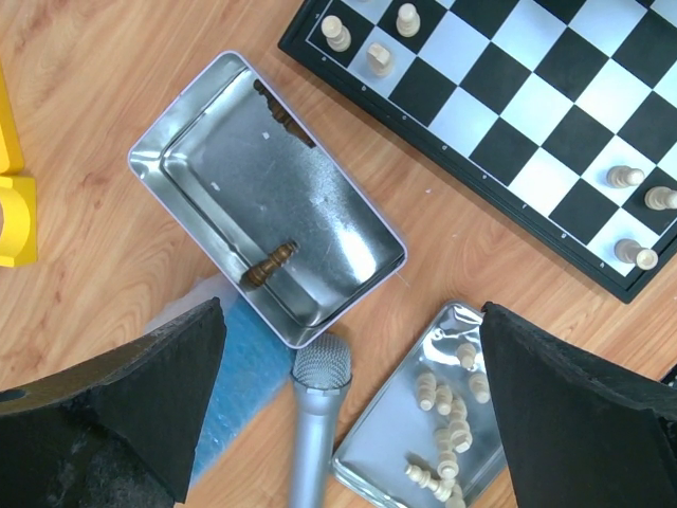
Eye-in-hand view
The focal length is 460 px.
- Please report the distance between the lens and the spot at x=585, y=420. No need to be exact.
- Approximately 81 millimeters.
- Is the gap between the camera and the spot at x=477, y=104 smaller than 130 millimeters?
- nope
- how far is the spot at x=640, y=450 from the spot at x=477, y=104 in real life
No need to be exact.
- Around 288 millimeters.
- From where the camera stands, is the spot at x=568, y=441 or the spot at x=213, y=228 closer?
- Going with the spot at x=568, y=441.
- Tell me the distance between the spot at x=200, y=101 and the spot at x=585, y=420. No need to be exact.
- ~340 millimeters
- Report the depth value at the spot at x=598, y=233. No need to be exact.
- 318 millimeters from the camera.
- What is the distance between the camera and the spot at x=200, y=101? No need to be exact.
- It's about 349 millimeters away.
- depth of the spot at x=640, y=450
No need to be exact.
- I'd say 65 millimeters.
